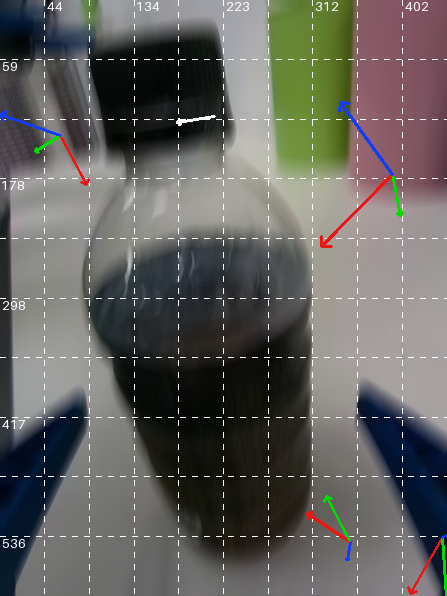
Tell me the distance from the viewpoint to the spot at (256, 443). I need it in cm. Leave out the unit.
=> 11
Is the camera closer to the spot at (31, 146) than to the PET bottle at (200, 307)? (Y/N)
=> N.
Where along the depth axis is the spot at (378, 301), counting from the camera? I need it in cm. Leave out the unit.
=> 29
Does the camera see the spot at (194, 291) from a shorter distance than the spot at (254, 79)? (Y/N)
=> Y.
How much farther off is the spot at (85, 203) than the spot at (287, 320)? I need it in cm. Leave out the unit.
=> 50
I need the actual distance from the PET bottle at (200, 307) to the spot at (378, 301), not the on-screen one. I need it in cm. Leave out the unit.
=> 24
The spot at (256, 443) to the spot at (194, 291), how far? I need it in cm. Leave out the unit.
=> 5
